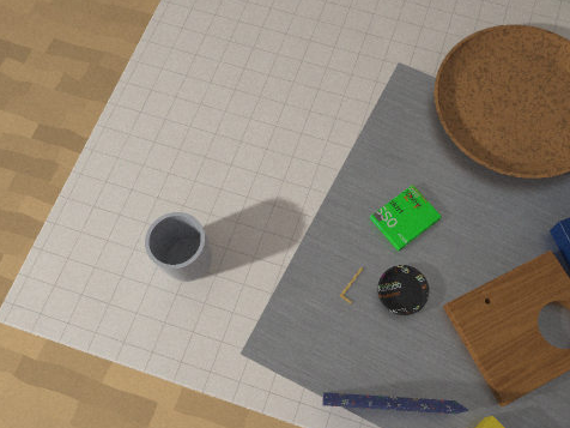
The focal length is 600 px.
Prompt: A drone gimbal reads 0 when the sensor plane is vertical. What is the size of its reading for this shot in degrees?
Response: 68

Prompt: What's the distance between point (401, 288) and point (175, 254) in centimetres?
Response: 24

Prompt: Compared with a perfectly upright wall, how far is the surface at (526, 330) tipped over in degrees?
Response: 90

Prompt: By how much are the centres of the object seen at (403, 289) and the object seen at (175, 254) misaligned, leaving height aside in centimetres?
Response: 23

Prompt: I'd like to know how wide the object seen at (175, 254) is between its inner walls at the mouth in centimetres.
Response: 5

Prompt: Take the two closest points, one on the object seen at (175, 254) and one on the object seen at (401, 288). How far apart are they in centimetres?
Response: 17

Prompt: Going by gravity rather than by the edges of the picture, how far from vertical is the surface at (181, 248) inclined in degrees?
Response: 89

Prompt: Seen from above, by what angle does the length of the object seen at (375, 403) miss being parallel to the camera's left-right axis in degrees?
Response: 5

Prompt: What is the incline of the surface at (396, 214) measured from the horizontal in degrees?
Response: 0

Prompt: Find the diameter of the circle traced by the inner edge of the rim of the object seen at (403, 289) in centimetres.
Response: 5

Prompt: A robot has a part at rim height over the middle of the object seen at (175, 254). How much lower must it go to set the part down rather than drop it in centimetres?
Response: 6

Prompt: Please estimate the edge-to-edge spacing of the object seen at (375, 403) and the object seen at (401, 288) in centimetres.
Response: 8

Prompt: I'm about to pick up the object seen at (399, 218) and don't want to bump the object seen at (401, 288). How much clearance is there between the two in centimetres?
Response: 2

